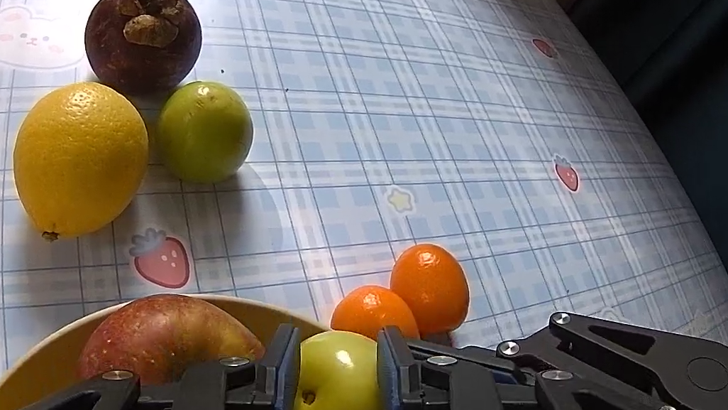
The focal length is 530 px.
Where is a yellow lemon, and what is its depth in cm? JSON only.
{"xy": [80, 158], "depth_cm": 17.8}
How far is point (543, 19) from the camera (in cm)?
50.8
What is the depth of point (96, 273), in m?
0.208
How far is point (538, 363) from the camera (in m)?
0.168
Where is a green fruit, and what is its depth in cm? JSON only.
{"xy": [202, 133], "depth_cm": 22.0}
